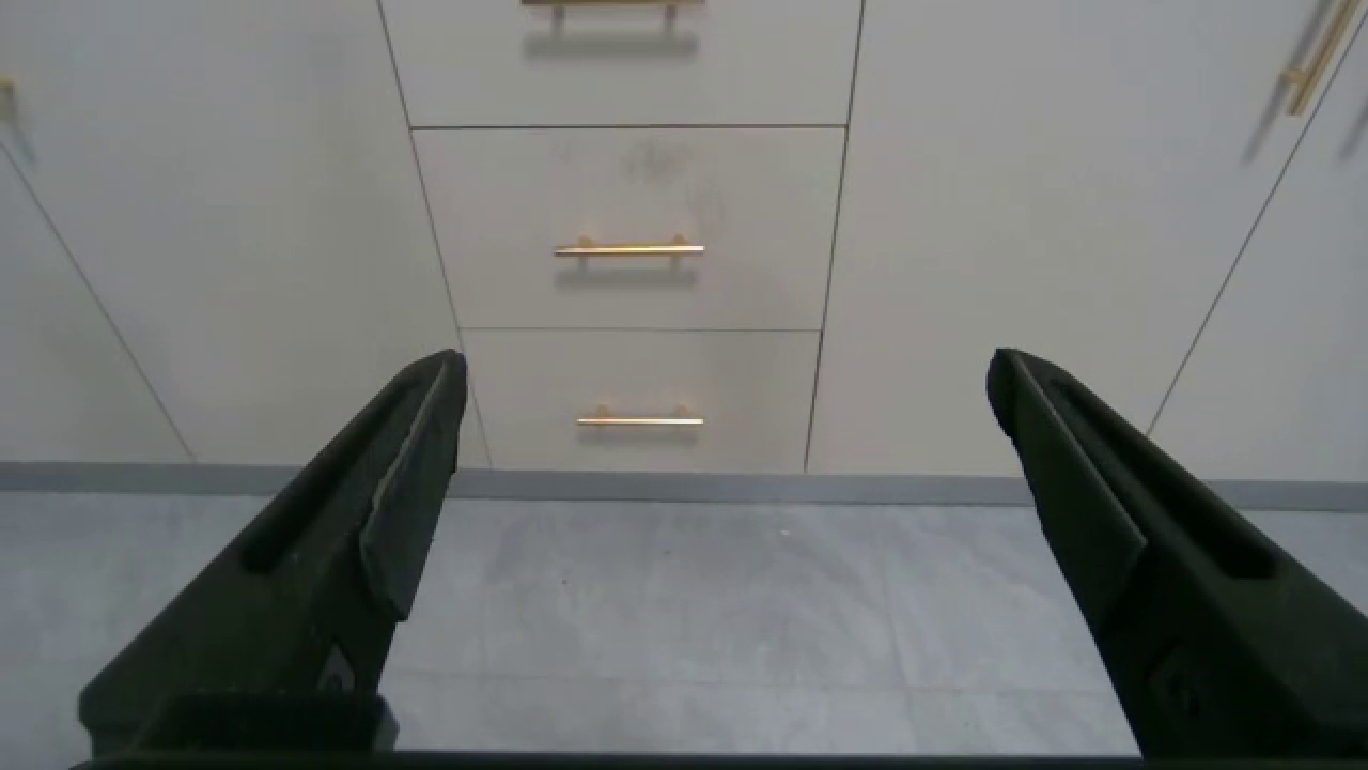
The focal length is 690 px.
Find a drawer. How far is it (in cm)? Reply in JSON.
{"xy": [505, 63], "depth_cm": 61.0}
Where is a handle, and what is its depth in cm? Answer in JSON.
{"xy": [1304, 78], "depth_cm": 61.3}
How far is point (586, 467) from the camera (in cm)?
94.9
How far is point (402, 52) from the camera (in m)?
0.605
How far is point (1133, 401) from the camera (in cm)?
88.2
